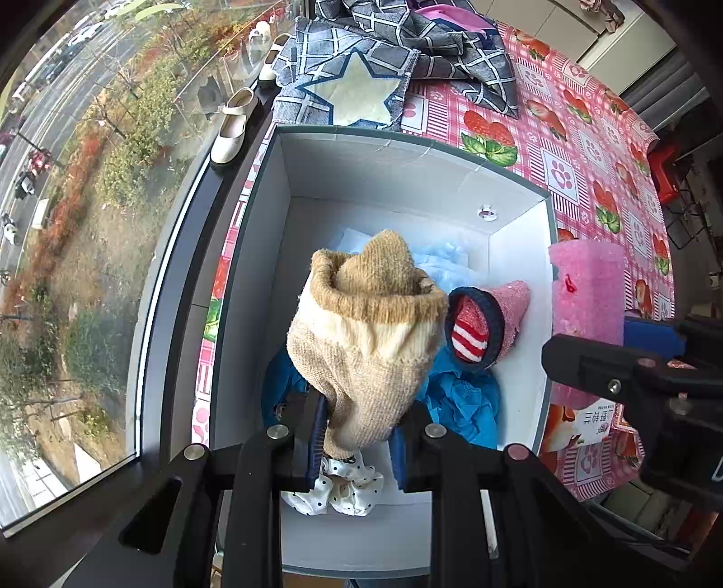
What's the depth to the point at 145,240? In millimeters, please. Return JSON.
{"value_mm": 586}

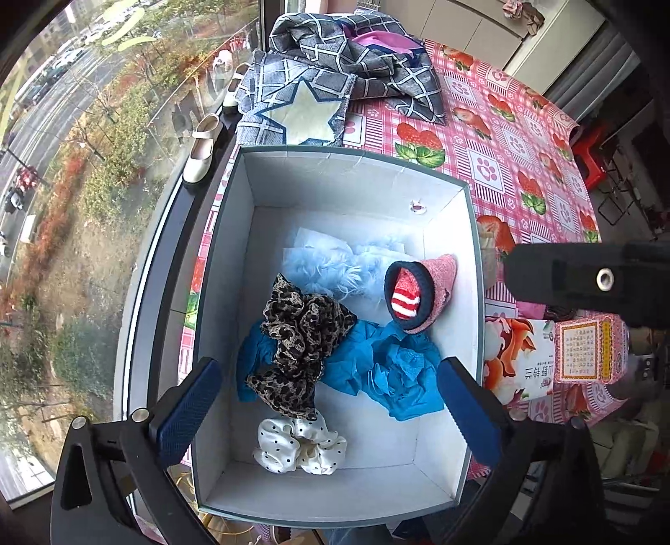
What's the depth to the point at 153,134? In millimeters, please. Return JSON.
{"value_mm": 592}

